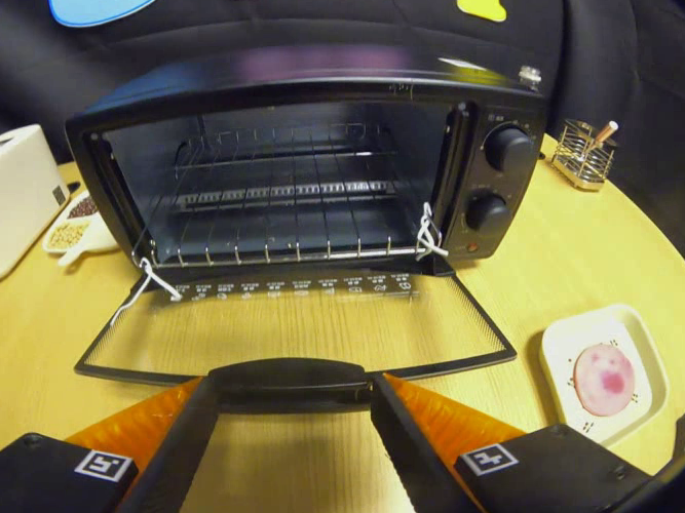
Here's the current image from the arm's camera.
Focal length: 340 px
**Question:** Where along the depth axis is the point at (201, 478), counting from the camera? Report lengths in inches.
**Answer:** ~6.6 inches.

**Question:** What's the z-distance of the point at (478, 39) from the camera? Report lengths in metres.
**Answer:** ~0.599 metres.

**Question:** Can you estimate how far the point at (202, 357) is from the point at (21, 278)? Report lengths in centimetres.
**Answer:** ~30.6 centimetres.

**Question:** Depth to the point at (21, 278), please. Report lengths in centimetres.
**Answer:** ~28.3 centimetres.

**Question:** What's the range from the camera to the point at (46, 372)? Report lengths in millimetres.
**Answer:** ~204 millimetres.

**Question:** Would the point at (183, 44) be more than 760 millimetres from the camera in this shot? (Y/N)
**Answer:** N.

